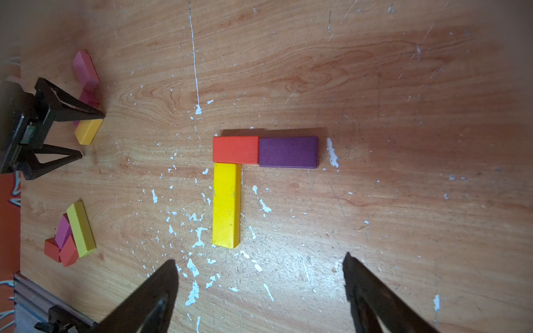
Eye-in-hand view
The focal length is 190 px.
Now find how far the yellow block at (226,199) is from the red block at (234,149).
5.4 cm.
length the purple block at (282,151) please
5.9 cm.
